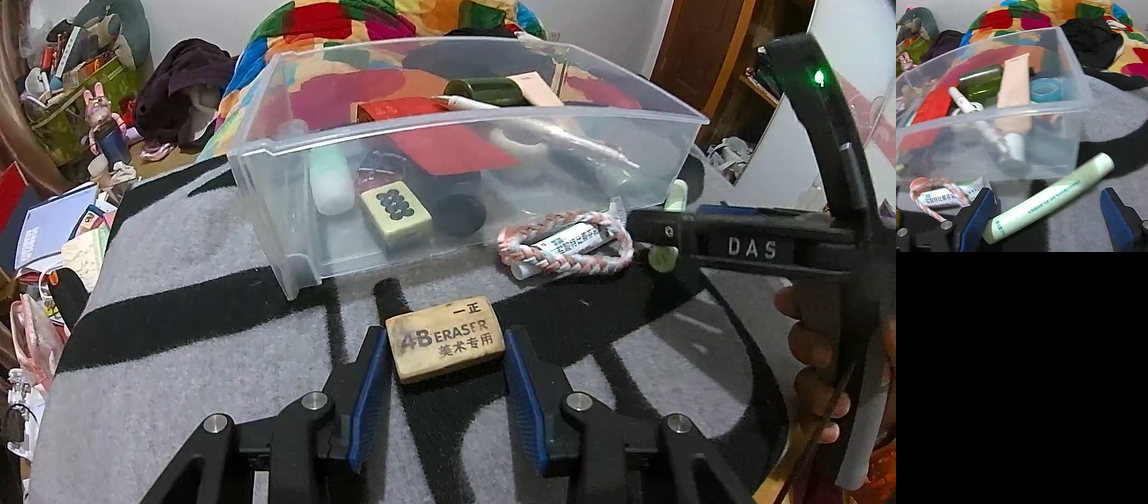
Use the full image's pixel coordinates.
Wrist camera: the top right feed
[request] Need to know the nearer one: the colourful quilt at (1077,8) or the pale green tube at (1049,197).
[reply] The nearer one is the pale green tube.
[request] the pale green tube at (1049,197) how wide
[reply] I'd estimate 0.7 in.
